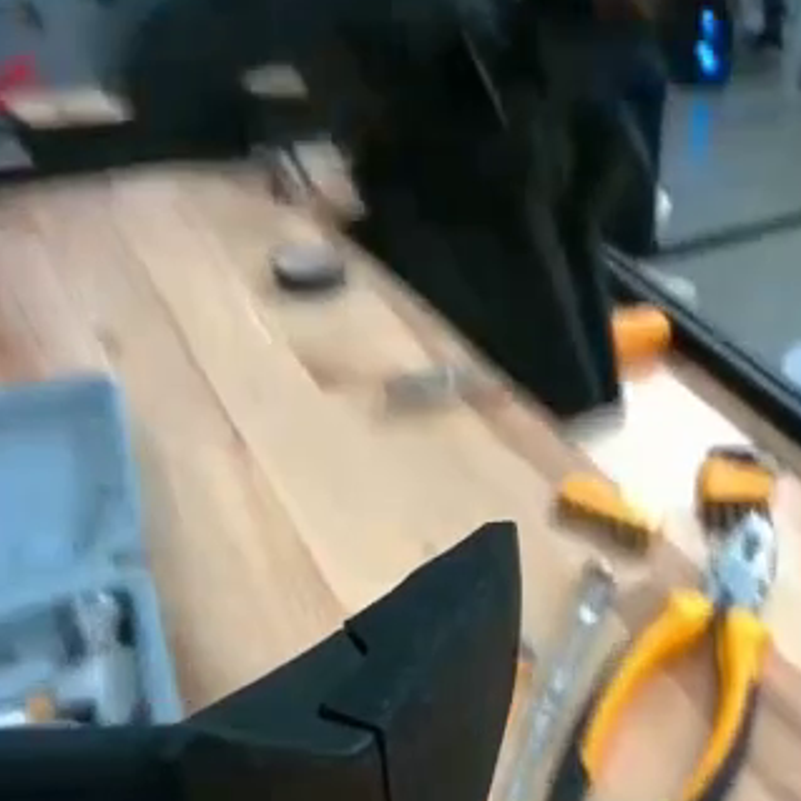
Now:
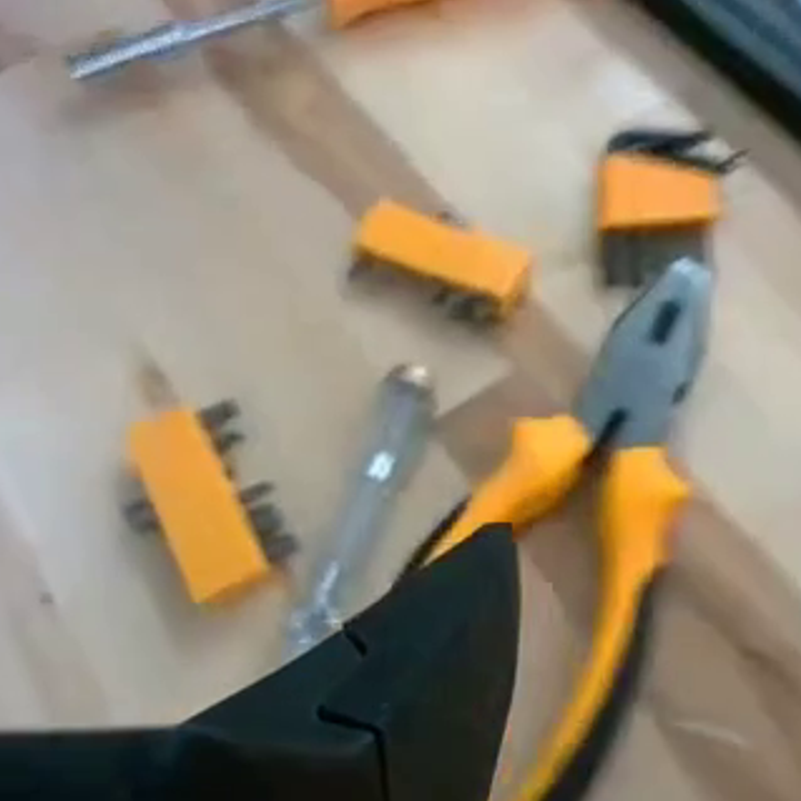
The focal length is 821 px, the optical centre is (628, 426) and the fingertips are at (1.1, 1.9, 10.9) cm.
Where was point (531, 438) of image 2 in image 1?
[677, 596]
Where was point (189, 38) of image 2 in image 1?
[453, 380]
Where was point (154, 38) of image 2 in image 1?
[432, 377]
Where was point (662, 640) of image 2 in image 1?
[760, 732]
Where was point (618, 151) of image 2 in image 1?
[714, 458]
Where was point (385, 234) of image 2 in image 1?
[575, 489]
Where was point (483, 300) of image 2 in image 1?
[637, 530]
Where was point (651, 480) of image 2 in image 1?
[750, 626]
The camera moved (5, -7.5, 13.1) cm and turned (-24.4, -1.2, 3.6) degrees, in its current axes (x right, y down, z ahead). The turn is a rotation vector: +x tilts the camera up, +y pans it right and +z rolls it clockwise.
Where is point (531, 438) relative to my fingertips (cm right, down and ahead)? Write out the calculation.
In image 1: (677, 596)
Lens distortion: small
With the camera's turn undone = (677, 596) rotated by (24.4, 1.2, -3.6) degrees = (694, 237)
Shift in y = 237 - 438 = -201 px
Pixels from centre = 237 - 426 = -189 px
Depth = (focal length × move down - pixels from centre × move ahead) / shift = (821 × (-7.5) - (-189) × 13.1) / (-201) = (-6157.5 - (-2475.9)) / (-201) = -3681.6 / (-201) = 18.3 cm
Right of the camera = (x - centre x) × depth / focal length = (531 - 628) × 18.3 / 821 = -2.2 cm
Down from the camera = (y - centre y) × depth / focal length = (438 - 426) × 18.3 / 821 = 0.3 cm
Offset = (right, down, depth) - fingertips = (-2.2, 0.3, 18.3) - (1.1, 1.9, 10.9) = (-3.3, -1.6, 7.4) cm
Between the fingers? no
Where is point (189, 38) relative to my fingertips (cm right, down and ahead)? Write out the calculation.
In image 1: (453, 380)
Lens distortion: small
With the camera's turn undone = (453, 380) rotated by (24.4, 1.2, -3.6) degrees = (436, 11)
Shift in x = 436 - 189 = 247 px
Pixels from centre = 436 - 628 = -192 px
Depth = (focal length × move right - pixels from centre × move ahead) / shift = (821 × 5 - (-192) × 13.1) / 247 = (4105 - (-2515.2)) / 247 = 6620.2 / 247 = 26.8 cm
Right of the camera ≈ -14.5 cm
Down from the camera ≈ -12.8 cm
Offset = (right, down, depth) - fingertips = (-14.5, -12.8, 26.8) - (1.1, 1.9, 10.9) = (-15.6, -14.7, 15.9) cm
Between the fingers? no
